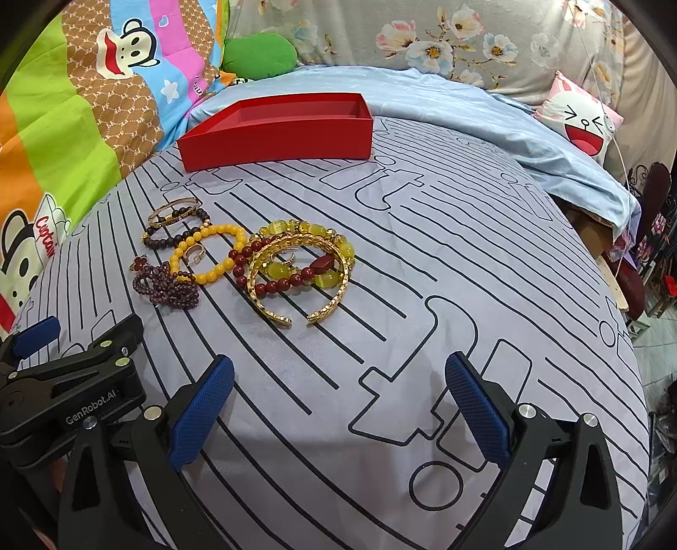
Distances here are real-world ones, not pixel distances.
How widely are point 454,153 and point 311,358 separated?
0.344 meters

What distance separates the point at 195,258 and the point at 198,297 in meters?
0.041

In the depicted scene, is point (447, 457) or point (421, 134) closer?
point (447, 457)

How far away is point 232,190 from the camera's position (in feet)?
0.776

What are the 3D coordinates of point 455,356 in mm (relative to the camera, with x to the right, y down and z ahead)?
(51, 31, 105)

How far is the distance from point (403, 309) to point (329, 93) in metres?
0.446

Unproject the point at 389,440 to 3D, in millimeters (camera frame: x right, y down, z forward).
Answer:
(22, 70, 102)

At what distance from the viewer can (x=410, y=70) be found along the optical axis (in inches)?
33.13

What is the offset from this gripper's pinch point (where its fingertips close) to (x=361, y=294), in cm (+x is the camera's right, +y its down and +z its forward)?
(1.2, -3.1, 2.7)

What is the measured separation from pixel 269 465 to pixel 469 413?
0.087 m

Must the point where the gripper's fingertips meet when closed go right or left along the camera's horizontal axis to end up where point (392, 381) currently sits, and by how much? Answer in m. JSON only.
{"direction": "right", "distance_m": 0.025}

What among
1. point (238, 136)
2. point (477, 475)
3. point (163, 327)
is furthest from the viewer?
point (238, 136)

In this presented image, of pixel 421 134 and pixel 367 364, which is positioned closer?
pixel 367 364

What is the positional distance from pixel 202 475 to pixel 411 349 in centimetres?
12.5

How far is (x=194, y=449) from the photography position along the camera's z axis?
0.065 m

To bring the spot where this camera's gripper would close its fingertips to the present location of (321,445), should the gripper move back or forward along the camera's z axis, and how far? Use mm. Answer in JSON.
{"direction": "back", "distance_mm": 28}

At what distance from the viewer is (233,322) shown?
14.3cm

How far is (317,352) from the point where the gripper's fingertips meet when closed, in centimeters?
1.3

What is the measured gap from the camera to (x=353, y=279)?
164 mm

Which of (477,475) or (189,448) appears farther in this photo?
(477,475)

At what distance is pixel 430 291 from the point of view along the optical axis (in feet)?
0.517

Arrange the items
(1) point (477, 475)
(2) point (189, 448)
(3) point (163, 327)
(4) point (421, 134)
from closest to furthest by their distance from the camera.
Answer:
(2) point (189, 448) < (1) point (477, 475) < (3) point (163, 327) < (4) point (421, 134)

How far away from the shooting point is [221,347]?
13.2 cm

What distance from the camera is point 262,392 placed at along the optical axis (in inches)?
4.57

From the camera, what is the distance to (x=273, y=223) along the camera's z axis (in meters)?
0.191

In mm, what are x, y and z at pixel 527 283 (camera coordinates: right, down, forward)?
(141, -1, 161)

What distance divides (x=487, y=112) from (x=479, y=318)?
2.237 feet
